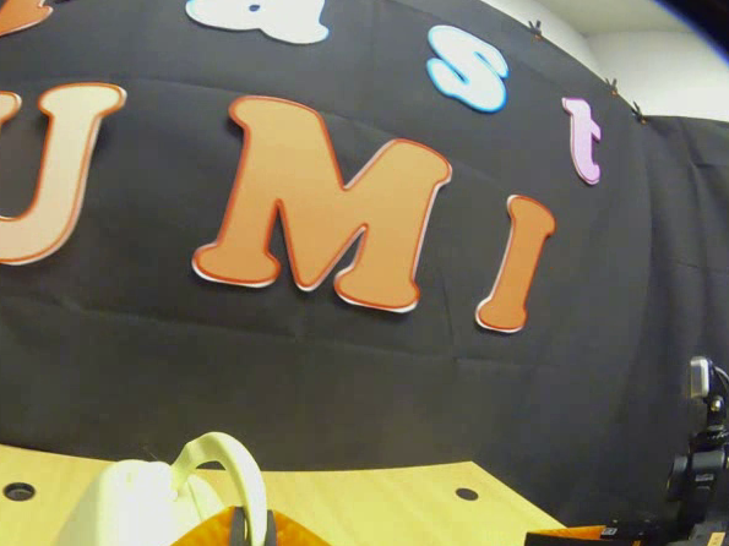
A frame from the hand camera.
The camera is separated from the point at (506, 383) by 33.5 inches.
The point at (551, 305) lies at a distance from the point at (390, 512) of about 23.4 inches.
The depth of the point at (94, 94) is 17.0 inches.
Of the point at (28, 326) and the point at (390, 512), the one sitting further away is the point at (390, 512).
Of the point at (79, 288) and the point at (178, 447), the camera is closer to the point at (79, 288).
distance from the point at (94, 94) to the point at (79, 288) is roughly 13.7 inches
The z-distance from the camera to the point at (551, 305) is 31.8 inches.
